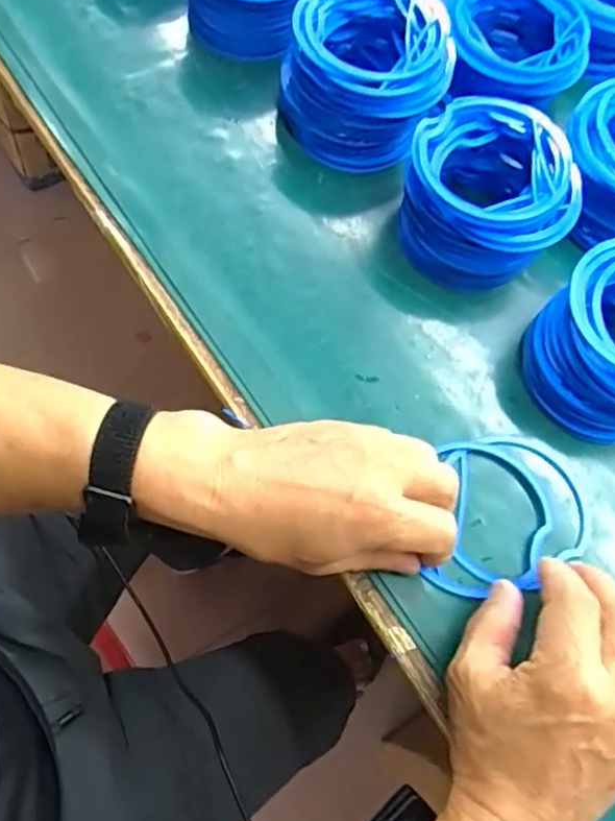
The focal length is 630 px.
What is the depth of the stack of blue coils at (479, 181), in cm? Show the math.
Opposite edges: (489, 97), (489, 290)
Real size: about 12.6 cm
Size in the image = 290 - 97 = 193 px
Distance = focal length * real size / size in the image = 630 * 12.6 / 193 = 41.1 cm
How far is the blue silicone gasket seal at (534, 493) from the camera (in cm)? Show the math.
Opposite edges: (422, 579), (570, 476)
Real size: about 10.7 cm
Size in the image = sqrt((570 - 422)^2 + (579 - 476)^2) = 180 px
Distance = focal length * real size / size in the image = 630 * 10.7 / 180 = 37.5 cm
